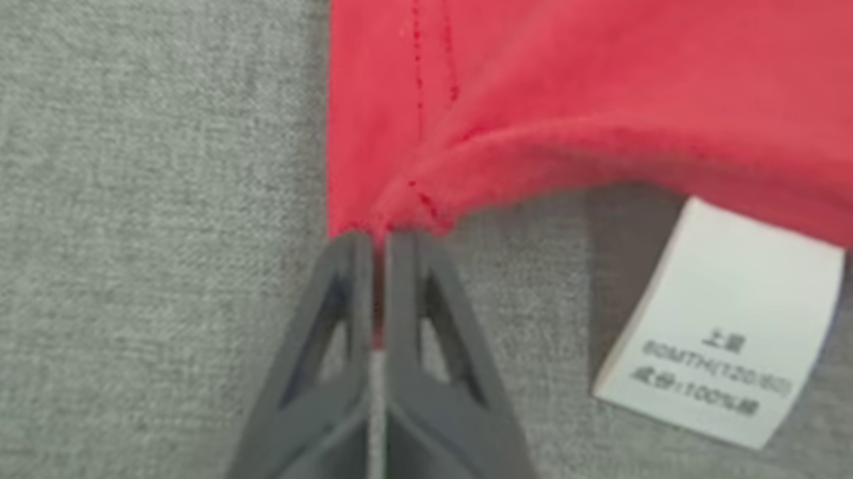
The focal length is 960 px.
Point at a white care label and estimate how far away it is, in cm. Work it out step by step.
Position in the image: (727, 320)
Endpoints: (686, 429), (758, 222)
Size in the image = √((758 - 686)² + (429 - 222)²) = 219 px
Real size ≈ 2.9 cm
Distance = focal length × real size / size in the image = 960 × 2.9 / 219 = 12.7 cm
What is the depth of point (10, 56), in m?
0.135
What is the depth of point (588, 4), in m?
0.147
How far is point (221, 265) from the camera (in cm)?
12.7
